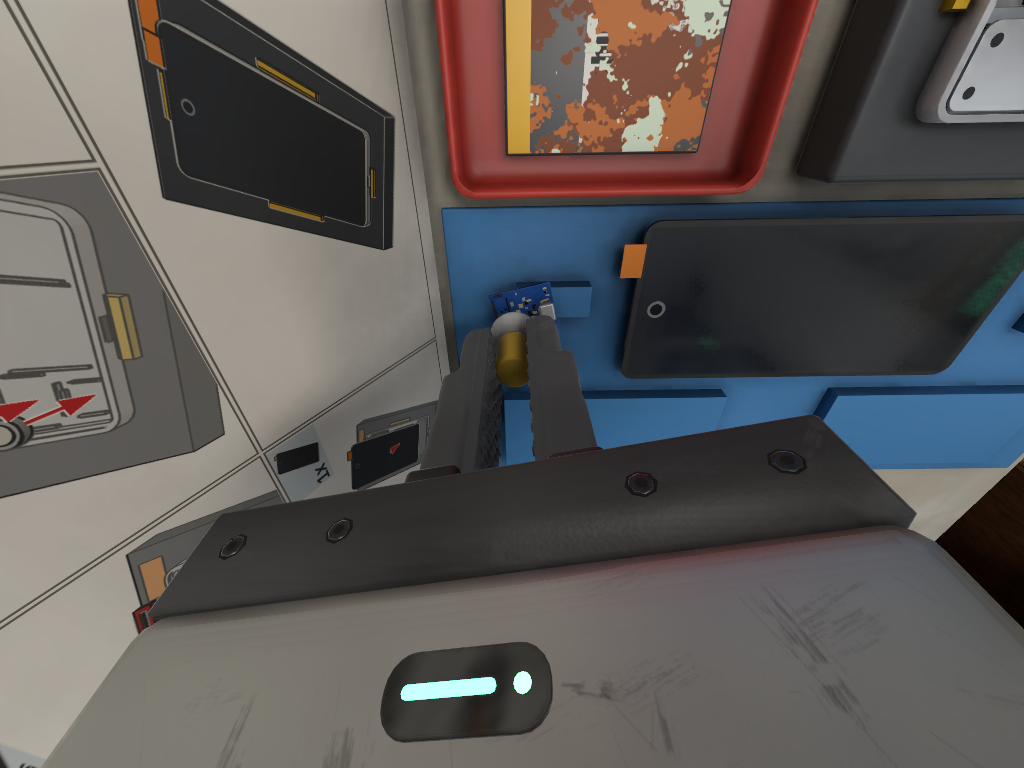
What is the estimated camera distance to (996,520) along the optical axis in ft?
3.338

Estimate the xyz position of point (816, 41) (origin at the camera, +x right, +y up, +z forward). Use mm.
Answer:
(104, 117, 131)

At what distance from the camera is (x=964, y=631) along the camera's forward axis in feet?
0.118

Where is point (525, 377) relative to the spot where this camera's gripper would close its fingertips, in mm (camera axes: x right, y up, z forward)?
(4, -13, -14)

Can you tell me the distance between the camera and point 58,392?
7.9 cm

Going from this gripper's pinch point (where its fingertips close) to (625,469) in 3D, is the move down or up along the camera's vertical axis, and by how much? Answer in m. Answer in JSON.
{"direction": "down", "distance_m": 0.029}

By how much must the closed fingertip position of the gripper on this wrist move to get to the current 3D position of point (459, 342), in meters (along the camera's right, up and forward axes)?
(-0.027, 0.005, 0.043)

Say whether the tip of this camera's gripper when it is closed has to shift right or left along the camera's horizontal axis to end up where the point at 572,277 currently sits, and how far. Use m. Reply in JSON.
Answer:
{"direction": "right", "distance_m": 0.027}

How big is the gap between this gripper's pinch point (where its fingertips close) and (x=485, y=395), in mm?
43

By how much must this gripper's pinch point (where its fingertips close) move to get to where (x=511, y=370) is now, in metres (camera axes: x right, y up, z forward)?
(-0.001, -0.011, -0.015)

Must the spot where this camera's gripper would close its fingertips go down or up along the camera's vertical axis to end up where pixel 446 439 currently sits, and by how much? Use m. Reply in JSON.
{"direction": "down", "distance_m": 0.030}

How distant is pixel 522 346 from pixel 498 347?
10 mm

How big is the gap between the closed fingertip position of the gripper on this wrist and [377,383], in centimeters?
5.9

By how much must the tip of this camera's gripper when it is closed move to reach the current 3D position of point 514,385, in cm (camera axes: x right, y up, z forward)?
(0.0, -1.6, -1.2)

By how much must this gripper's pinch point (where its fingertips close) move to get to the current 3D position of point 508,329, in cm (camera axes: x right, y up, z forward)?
(-0.2, 0.6, 0.3)

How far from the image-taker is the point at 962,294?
169 mm

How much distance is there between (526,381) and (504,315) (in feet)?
0.107

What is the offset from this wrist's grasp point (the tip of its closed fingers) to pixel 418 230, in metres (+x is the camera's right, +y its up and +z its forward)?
(-0.038, 0.046, 0.003)

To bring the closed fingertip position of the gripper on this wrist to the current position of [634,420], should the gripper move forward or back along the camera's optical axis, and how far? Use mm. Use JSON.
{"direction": "forward", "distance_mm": 62}
